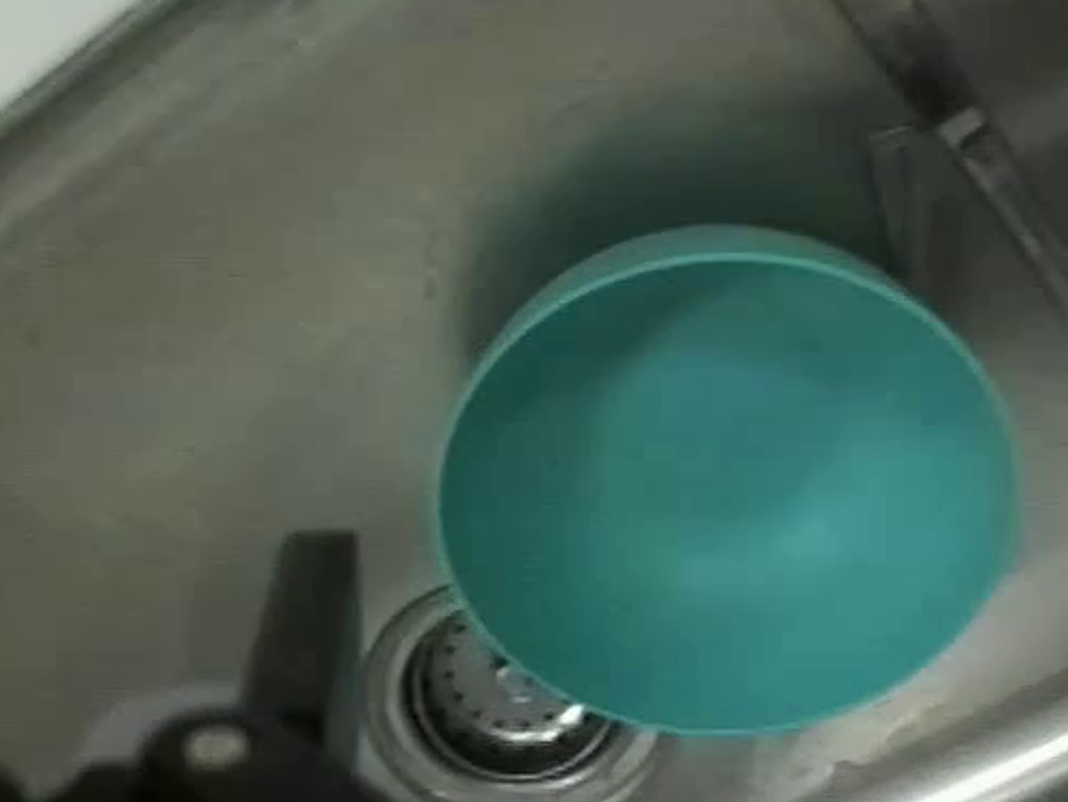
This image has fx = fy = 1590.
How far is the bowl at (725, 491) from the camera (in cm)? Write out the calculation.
Physical span ≈ 17.7 cm
Edge pixels: (558, 690), (894, 286)
Apparent span = √((894 - 558)² + (690 - 286)²) = 525 px
Depth = focal length · physical span / apparent span = 1590 · 17.7 / 525 = 53.6 cm
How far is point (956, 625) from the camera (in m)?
0.515
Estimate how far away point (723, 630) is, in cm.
55.8
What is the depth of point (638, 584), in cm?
56.1
